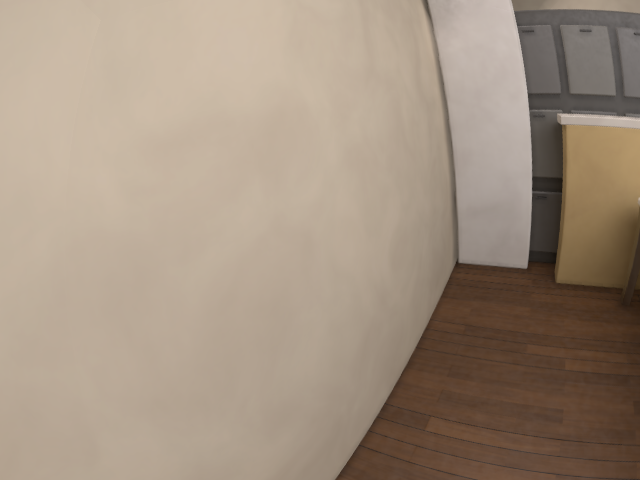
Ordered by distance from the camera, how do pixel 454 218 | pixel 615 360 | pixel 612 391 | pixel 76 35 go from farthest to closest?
pixel 454 218
pixel 615 360
pixel 612 391
pixel 76 35

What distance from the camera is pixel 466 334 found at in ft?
5.836

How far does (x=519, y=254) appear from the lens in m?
2.196

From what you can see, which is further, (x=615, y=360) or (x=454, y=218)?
(x=454, y=218)

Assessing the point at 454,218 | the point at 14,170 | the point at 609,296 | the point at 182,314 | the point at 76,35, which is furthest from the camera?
the point at 454,218

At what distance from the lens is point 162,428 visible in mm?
516

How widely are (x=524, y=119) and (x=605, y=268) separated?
1205 millimetres

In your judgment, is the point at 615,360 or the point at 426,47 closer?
the point at 615,360

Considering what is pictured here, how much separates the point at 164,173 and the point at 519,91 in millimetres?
2190

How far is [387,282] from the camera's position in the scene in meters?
1.347

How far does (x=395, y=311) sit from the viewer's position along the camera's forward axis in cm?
145.6

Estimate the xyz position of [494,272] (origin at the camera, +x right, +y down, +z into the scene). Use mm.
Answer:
(1373, 256, 2296)

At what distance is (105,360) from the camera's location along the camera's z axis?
43.3 centimetres

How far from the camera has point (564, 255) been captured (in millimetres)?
1834

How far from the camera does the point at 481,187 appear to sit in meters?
2.175

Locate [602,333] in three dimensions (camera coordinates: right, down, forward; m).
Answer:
(1.706, 0.565, 1.380)

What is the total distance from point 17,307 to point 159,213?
291mm

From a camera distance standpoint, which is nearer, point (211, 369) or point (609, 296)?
point (211, 369)

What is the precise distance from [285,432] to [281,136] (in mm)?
821

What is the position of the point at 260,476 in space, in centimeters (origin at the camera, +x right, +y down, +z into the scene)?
(-17.1, 67.9, 75.0)

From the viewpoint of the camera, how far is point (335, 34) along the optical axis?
36.17 inches

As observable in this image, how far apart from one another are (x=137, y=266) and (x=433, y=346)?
5.608 feet

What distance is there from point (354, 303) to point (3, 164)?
3.447 ft
